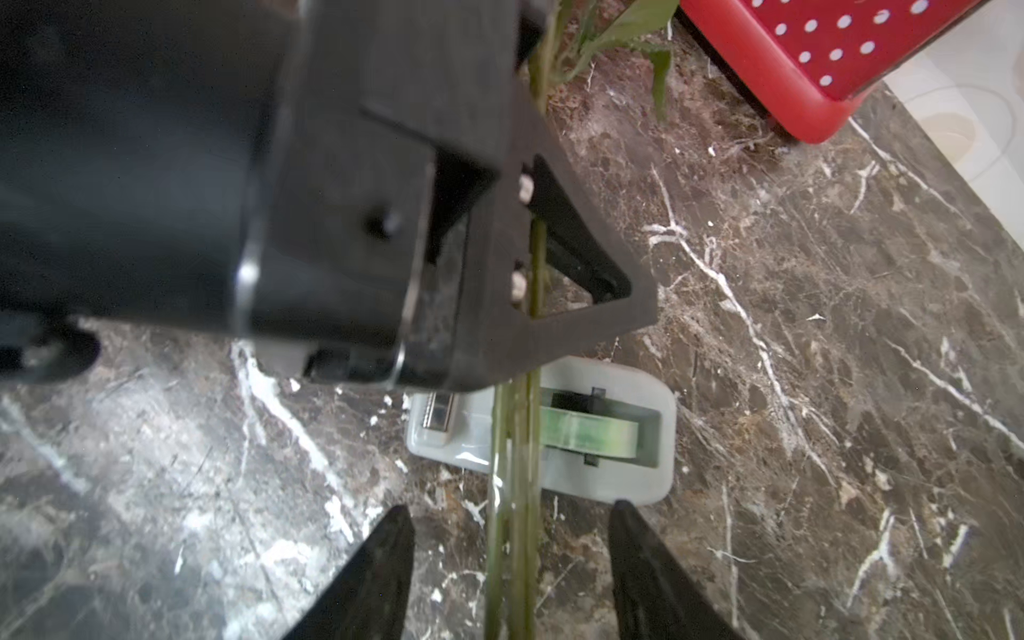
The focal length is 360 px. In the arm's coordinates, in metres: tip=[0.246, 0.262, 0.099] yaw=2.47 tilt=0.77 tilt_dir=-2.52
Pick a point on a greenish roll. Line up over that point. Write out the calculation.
Greenish roll: at (592, 434)
Going straight down, the gripper lands at: (512, 522)
Gap right in the image ~ 0.040 m
Gap up in the image ~ 0.020 m
Image right, in the arm's axes = (cos(yaw), sin(yaw)) = (cos(2.47), sin(2.47)) = (-0.783, 0.622)
Image up, in the arm's axes = (-sin(yaw), cos(yaw)) = (-0.622, -0.783)
Move = gap right * image right + gap up * image up = 0.040 * (-0.783, 0.622) + 0.020 * (-0.622, -0.783) = (-0.044, 0.009) m
Target = tip + move = (0.246, 0.262) + (-0.044, 0.009) = (0.202, 0.271) m
Length of the move = sqrt((-0.044)**2 + 0.009**2) = 0.045 m
Lined up before the move (within 0.02 m)? 0.045 >= 0.02, so no
